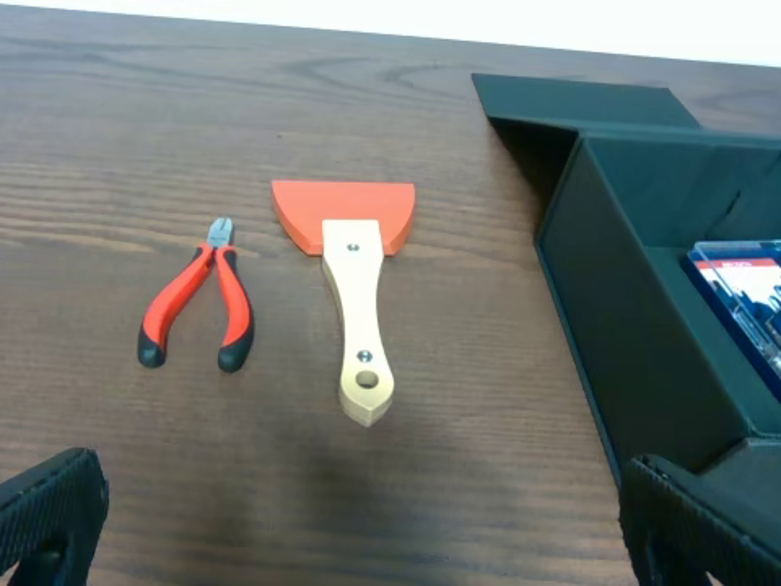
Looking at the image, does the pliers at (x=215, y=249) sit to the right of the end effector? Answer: no
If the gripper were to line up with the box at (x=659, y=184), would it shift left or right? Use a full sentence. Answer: In the photo, the box at (x=659, y=184) is found to the right of the gripper.
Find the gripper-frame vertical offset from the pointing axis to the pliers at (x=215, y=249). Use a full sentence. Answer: The up/down offset of the pliers at (x=215, y=249) from the tool axis, in gripper coordinates, is 38 mm down.
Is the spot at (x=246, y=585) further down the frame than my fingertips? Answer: Yes.
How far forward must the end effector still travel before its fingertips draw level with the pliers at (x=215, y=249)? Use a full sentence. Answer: Measured along the approach axis, the fingertips are short of the pliers at (x=215, y=249) by 212 mm.
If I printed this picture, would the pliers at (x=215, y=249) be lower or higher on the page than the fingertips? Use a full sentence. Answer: In the picture, the pliers at (x=215, y=249) appears higher than the fingertips.
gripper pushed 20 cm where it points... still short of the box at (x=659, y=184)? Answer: yes
